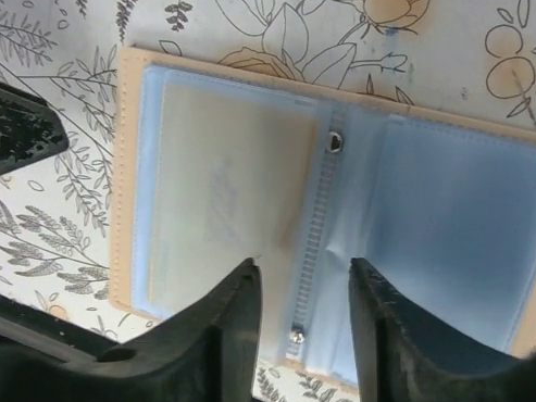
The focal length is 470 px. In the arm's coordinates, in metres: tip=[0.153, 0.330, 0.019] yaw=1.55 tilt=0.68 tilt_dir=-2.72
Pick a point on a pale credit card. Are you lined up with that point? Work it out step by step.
Pale credit card: pixel (212, 196)
Where the gripper would land, going straight down: (317, 256)
Error right in the picture ≈ -0.039 m
Error up in the picture ≈ 0.018 m
Picture right, in the arm's axes = (cos(yaw), sin(yaw)) = (cos(1.55), sin(1.55)) = (0.021, 1.000)
Picture up, in the arm's axes = (-sin(yaw), cos(yaw)) = (-1.000, 0.021)
Move = error right * picture right + error up * picture up = -0.039 * (0.021, 1.000) + 0.018 * (-1.000, 0.021) = (-0.019, -0.039) m
New position = tip + move = (0.153, 0.330) + (-0.019, -0.039) = (0.134, 0.291) m
Length of the move = sqrt((-0.019)^2 + (-0.039)^2) = 0.043 m
Lined up (within 0.02 m)? 0.043 >= 0.02, so no
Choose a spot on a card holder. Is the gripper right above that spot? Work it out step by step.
Card holder: pixel (473, 217)
Where the gripper would land, going straight down: (317, 256)
Error right in the picture ≈ 0.049 m
Error up in the picture ≈ 0.017 m
Picture right, in the arm's axes = (cos(yaw), sin(yaw)) = (cos(1.55), sin(1.55)) = (0.021, 1.000)
Picture up, in the arm's axes = (-sin(yaw), cos(yaw)) = (-1.000, 0.021)
Move = error right * picture right + error up * picture up = 0.049 * (0.021, 1.000) + 0.017 * (-1.000, 0.021) = (-0.016, 0.049) m
New position = tip + move = (0.153, 0.330) + (-0.016, 0.049) = (0.137, 0.379) m
Length of the move = sqrt((-0.016)^2 + 0.049^2) = 0.052 m
Lined up (within 0.02 m)? 0.052 >= 0.02, so no
